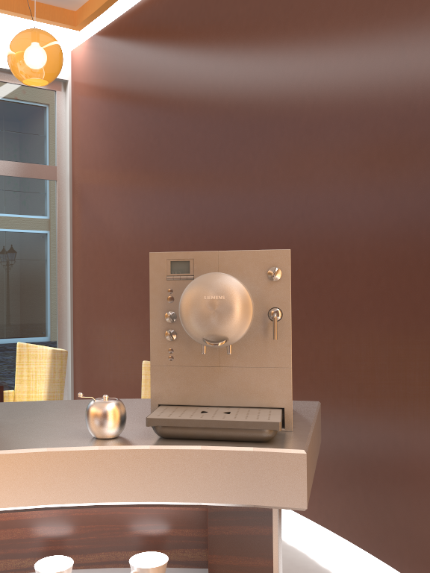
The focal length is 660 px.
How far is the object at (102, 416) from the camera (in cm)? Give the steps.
Edge pixels: (78, 394), (121, 433)
True size ≈ 10.6 cm
Size in pixels = √((121 − 78)² + (433 − 394)²) = 58 px
Depth = focal length × true size / size in pixels = 660 × 10.6 / 58 = 120.6 cm
